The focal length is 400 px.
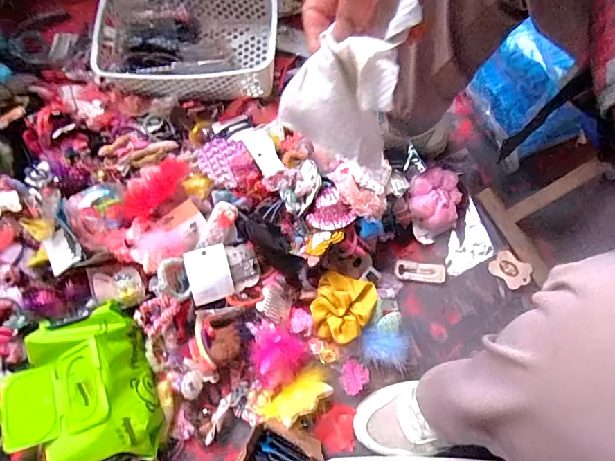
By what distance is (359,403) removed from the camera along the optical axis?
22.54 inches

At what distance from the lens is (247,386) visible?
56.1 cm

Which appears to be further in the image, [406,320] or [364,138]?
[406,320]

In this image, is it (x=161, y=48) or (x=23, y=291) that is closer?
(x=23, y=291)

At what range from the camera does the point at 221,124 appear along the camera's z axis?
693mm

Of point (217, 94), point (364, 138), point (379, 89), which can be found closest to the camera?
point (379, 89)

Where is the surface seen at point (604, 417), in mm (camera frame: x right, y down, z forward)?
(126, 79, 171)

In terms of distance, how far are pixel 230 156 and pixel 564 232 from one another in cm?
52.3

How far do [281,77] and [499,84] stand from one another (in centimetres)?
36.7

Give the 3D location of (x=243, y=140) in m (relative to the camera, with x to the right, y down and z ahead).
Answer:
(-0.105, -0.148, 0.659)

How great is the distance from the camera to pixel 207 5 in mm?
732

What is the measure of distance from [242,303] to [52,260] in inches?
10.44

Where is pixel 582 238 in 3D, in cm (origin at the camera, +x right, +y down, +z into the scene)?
(40.7, 1.2, 59.5)

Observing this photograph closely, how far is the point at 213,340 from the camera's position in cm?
54.6

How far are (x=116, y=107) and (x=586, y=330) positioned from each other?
0.749m

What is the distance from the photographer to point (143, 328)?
561 mm

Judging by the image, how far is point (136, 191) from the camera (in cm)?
56.5

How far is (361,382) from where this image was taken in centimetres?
56.2

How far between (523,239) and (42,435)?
0.699 m

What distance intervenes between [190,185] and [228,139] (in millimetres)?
105

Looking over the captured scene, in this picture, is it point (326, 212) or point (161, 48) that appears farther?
point (161, 48)

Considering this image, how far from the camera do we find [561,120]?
0.587 m

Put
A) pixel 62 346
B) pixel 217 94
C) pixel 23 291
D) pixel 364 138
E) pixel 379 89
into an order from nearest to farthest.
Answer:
pixel 379 89 < pixel 364 138 < pixel 62 346 < pixel 23 291 < pixel 217 94
